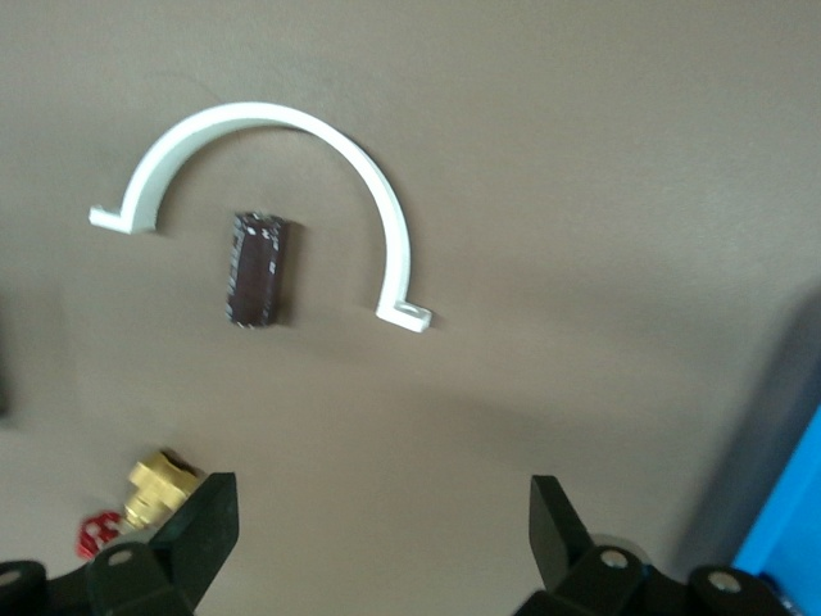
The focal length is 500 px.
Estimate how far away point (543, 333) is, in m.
0.292
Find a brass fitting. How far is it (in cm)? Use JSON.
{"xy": [163, 480], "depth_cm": 31.6}
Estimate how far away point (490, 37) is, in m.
0.258
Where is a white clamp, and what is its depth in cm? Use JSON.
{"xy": [209, 125], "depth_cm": 26.0}
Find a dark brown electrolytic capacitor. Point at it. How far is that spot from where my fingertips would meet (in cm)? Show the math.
Where the fingertips would meet: at (383, 501), depth ≈ 16.4 cm
Dark brown electrolytic capacitor: at (261, 236), depth ≈ 26.9 cm
Forward = object depth - fingertip depth = 26.9 - 16.4 = 10.5 cm
Right of the fingertips ≈ -7.3 cm
Down from the fingertips ≈ -10.4 cm
Total distance = sqrt(forward^2 + right^2 + down^2) = sqrt(10.5^2 + (-7.3)^2 + (-10.4)^2) = 16.5 cm
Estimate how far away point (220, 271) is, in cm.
30.2
